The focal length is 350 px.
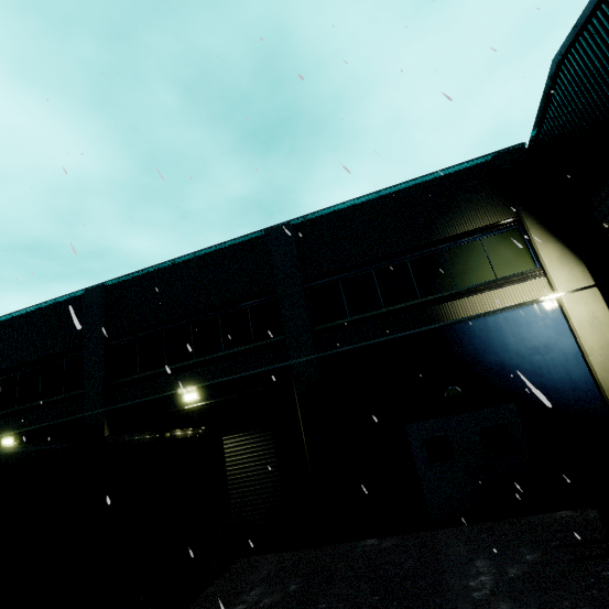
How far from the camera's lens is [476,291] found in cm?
1065

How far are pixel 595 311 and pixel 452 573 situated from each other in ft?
25.0

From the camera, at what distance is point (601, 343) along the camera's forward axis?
365 inches

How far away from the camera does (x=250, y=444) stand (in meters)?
11.4

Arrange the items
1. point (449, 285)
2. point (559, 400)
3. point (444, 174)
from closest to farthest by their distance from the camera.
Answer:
point (559, 400)
point (449, 285)
point (444, 174)

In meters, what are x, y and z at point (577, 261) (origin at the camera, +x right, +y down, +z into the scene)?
(7.72, -1.21, 9.96)

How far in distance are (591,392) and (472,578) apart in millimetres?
6014

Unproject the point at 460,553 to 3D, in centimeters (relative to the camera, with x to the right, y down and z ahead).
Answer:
(328, 520, 730)

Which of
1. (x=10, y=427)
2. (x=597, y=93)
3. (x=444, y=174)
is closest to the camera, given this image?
(x=597, y=93)

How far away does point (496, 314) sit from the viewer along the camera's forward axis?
10318 mm

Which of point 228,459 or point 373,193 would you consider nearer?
point 228,459

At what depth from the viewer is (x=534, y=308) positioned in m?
10.1

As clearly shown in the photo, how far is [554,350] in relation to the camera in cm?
968

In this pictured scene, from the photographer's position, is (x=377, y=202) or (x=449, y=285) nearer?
(x=449, y=285)

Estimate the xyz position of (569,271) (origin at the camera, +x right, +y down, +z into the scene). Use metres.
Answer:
(7.49, -0.93, 9.94)

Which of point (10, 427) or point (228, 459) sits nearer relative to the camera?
point (228, 459)

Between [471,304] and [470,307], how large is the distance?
108 millimetres

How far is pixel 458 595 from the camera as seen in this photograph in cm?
575

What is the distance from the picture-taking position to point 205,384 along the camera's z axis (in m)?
11.8

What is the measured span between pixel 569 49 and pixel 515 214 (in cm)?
413

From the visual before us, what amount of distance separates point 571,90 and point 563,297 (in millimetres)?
5314

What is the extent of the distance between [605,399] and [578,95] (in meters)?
7.65

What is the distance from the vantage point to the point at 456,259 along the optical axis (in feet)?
36.7
